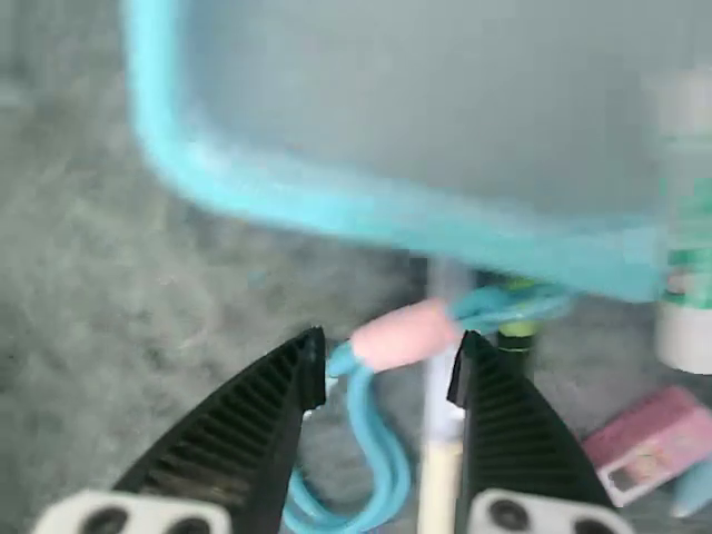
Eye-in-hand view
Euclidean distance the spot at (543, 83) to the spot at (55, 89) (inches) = 5
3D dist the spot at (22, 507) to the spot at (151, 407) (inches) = 3
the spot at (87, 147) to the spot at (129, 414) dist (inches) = 4
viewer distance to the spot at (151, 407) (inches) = 7
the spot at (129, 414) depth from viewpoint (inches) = 7
